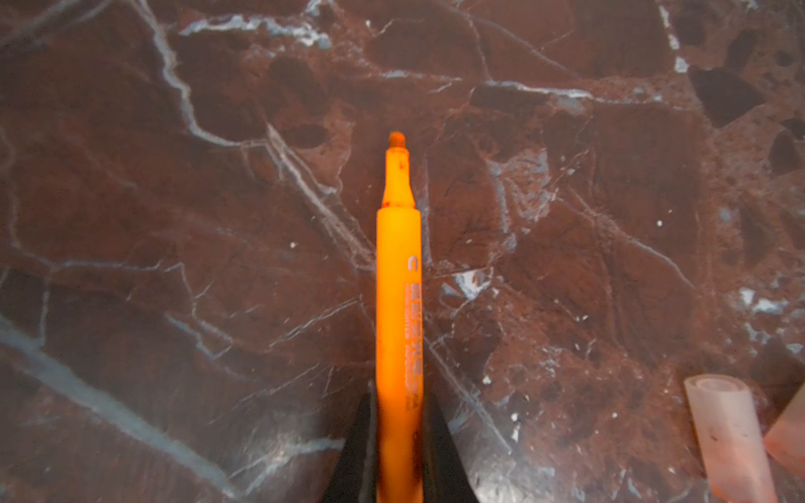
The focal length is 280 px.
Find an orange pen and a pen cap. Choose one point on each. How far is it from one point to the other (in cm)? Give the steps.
Orange pen: pixel (398, 215), depth ≈ 8.7 cm
Pen cap: pixel (719, 397), depth ≈ 9.5 cm
Offset in the image plane ≈ 12.1 cm
Depth offset = 9.5 - 8.7 = 0.8 cm
Straight-line distance = sqrt(offset in the image plane^2 + depth offset^2) = sqrt(12.1^2 + 0.8^2) = 12.1 cm
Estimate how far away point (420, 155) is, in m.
0.11
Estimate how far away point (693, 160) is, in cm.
11.2
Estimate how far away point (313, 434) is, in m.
0.10
